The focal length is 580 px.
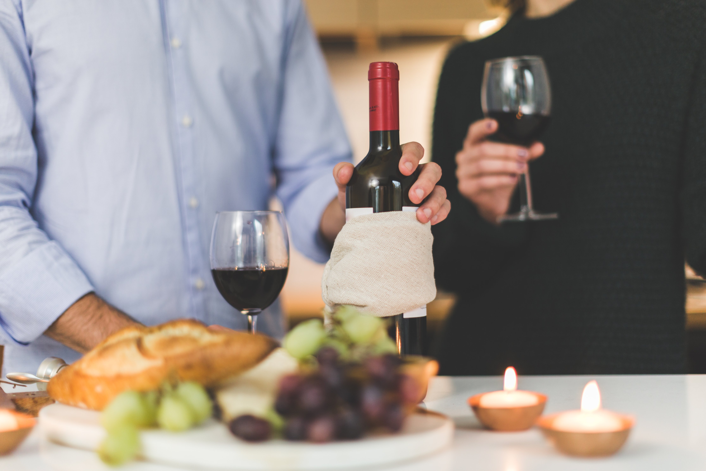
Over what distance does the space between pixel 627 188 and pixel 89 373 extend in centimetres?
103

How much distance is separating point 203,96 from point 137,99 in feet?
0.41

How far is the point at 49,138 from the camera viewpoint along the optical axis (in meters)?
0.97

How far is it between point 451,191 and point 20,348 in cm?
93

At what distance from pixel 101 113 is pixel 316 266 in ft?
7.32

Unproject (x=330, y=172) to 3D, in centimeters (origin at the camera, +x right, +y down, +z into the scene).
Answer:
(-5, -13, 122)

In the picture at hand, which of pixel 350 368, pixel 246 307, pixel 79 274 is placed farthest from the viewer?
pixel 79 274

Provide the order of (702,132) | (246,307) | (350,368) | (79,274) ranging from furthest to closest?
(702,132), (79,274), (246,307), (350,368)

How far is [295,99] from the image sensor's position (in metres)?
1.23

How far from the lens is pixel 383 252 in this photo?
23.0 inches

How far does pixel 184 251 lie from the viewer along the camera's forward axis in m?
1.05

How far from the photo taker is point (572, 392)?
703 millimetres

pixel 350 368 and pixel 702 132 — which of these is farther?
pixel 702 132

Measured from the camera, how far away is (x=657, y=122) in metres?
1.12

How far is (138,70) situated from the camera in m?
1.00

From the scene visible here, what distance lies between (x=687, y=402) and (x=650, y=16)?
0.85 metres

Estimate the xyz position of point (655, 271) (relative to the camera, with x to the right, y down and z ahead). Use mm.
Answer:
(601, 71, 1154)

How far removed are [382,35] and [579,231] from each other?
1979 mm

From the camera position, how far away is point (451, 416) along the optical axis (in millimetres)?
588

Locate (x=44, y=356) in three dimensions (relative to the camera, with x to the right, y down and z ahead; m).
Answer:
(-0.53, 0.21, 1.00)

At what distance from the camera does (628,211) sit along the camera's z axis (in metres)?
1.15

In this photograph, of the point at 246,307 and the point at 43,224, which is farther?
the point at 43,224
